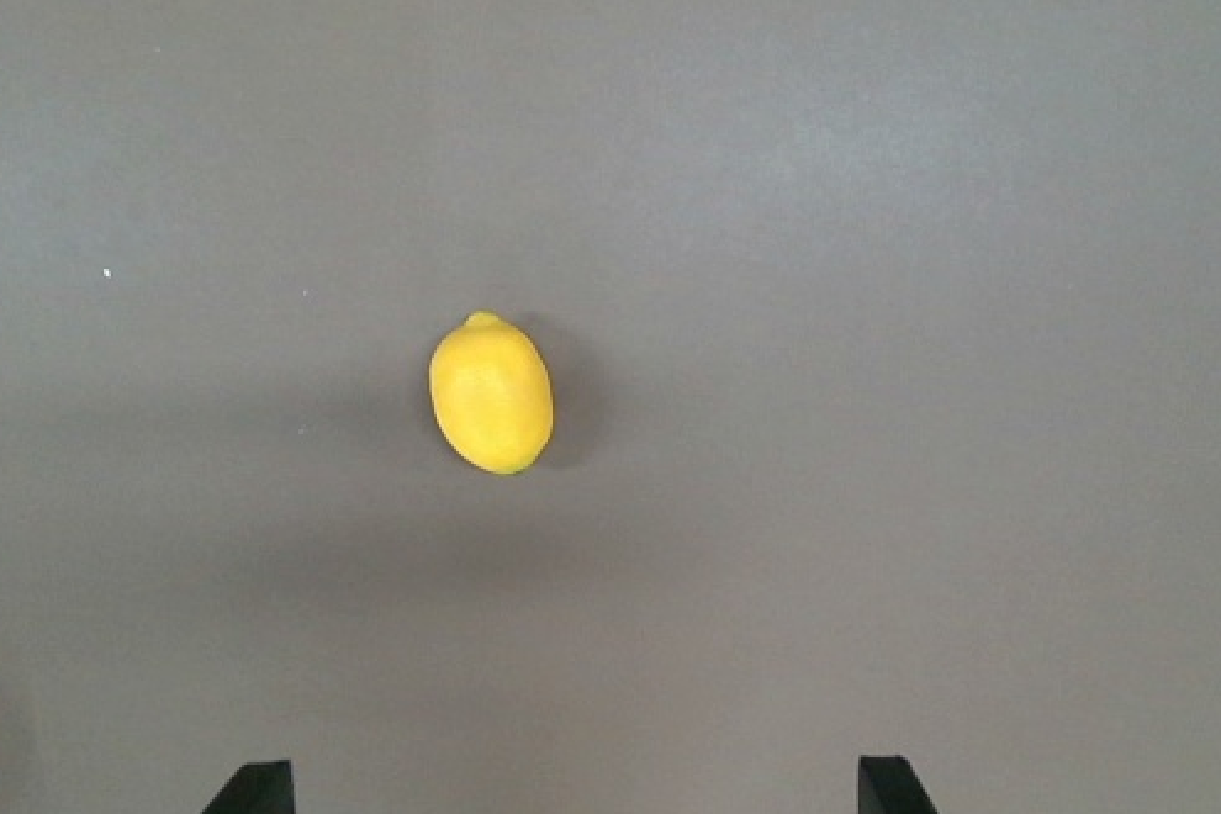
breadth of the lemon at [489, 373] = 0.065 m.
